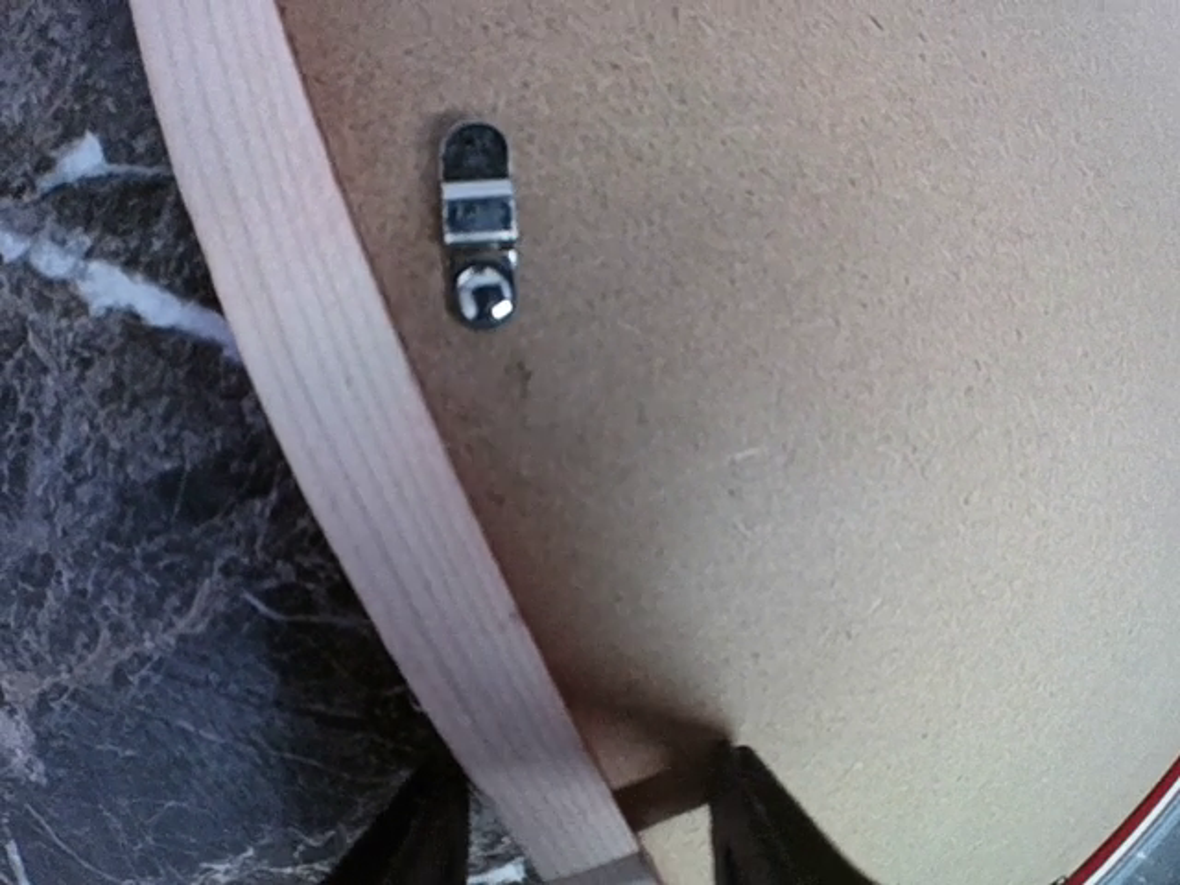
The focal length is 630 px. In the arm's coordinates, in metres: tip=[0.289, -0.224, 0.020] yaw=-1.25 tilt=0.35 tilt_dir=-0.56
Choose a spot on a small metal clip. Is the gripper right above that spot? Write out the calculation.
Small metal clip: at (472, 157)
Spot straight below the gripper: (589, 780)
Gap right in the picture ≈ -0.013 m
Gap up in the picture ≈ 0.093 m
Picture right, in the arm's axes = (cos(yaw), sin(yaw)) = (cos(-1.25), sin(-1.25)) = (0.315, -0.949)
Picture up, in the arm's axes = (-sin(yaw), cos(yaw)) = (0.949, 0.315)
Move = gap right * picture right + gap up * picture up = -0.013 * (0.315, -0.949) + 0.093 * (0.949, 0.315) = (0.084, 0.042) m
Target = tip + move = (0.289, -0.224) + (0.084, 0.042) = (0.373, -0.182) m
Distance to move = sqrt(0.084^2 + 0.042^2) = 0.094 m
Lined up (within 0.02 m)? 0.094 >= 0.02, so no
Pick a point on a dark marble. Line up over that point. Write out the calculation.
Dark marble: at (211, 719)
Spot straight below the gripper: (589, 780)
Gap right in the picture ≈ -0.060 m
Gap up in the picture ≈ 0.013 m
Picture right, in the arm's axes = (cos(yaw), sin(yaw)) = (cos(-1.25), sin(-1.25)) = (0.315, -0.949)
Picture up, in the arm's axes = (-sin(yaw), cos(yaw)) = (0.949, 0.315)
Move = gap right * picture right + gap up * picture up = -0.060 * (0.315, -0.949) + 0.013 * (0.949, 0.315) = (-0.007, 0.061) m
Target = tip + move = (0.289, -0.224) + (-0.007, 0.061) = (0.282, -0.163) m
Distance to move = sqrt((-0.007)^2 + 0.061^2) = 0.061 m
Already lined up (within 0.02 m)? 0.061 >= 0.02, so no
